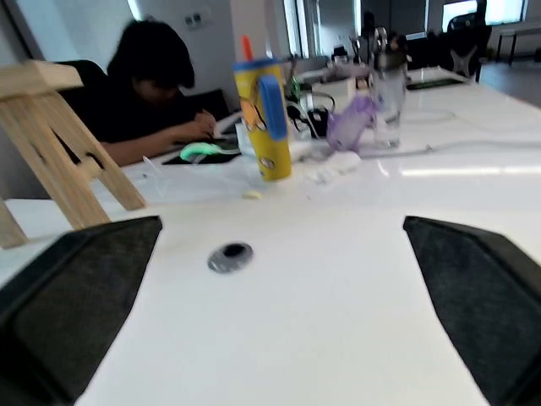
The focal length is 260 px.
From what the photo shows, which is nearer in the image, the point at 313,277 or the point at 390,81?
the point at 313,277

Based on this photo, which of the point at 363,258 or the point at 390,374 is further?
the point at 363,258

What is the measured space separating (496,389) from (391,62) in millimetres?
582

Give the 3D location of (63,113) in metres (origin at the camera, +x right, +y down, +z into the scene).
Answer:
(-0.293, -0.141, 0.355)

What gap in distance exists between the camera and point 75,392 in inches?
2.24

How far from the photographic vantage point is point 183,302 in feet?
0.89

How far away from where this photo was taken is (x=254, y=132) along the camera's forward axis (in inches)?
19.72

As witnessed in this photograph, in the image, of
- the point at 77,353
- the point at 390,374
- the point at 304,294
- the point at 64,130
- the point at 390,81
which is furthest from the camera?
the point at 390,81

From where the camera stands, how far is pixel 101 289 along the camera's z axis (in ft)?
0.22

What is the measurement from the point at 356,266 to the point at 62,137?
43.7 cm

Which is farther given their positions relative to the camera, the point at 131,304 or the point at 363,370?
the point at 363,370

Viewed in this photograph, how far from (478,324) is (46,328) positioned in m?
0.10

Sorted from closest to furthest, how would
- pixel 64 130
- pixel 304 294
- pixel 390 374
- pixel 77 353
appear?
pixel 77 353 → pixel 390 374 → pixel 304 294 → pixel 64 130

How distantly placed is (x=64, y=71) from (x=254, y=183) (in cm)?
33.4

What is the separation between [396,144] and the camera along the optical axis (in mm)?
571

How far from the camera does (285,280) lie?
0.28 m

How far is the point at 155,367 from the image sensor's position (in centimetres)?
20.9

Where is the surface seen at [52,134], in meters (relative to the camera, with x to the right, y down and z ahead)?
(-0.263, -0.096, 0.304)

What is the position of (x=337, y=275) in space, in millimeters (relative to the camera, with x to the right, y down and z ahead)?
(67, 63, 271)

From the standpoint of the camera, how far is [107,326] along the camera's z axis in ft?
0.22

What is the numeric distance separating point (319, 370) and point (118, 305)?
0.548ft

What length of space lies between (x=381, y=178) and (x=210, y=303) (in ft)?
1.19

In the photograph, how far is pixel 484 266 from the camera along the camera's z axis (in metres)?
0.06
